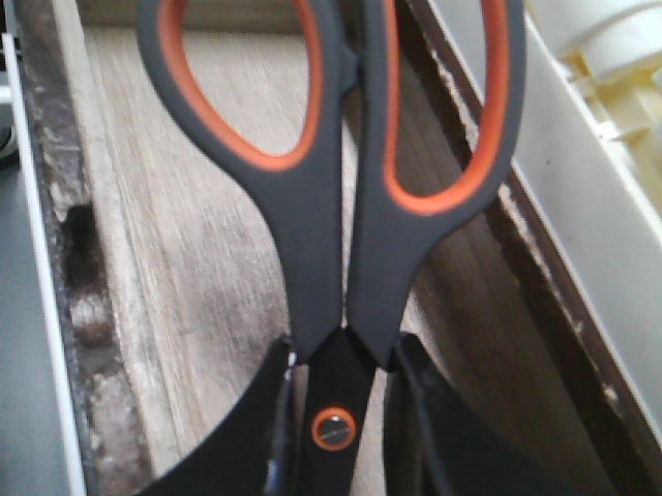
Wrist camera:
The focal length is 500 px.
### In this photo, does point (215, 218) lie less than 86 mm from the point the shot was taken from?
Nope.

### camera-to-point (295, 35) minus camera-to-point (601, 68)?
It's 134 mm deeper.

### Is point (78, 199) set back farther from the camera than point (169, 173)?
Nope.

### Can you measure point (78, 199) to point (593, 408)?
Roughly 145 mm in a straight line.

### Compute the depth of point (593, 408) in camera coordinates.
It's about 141 mm away.

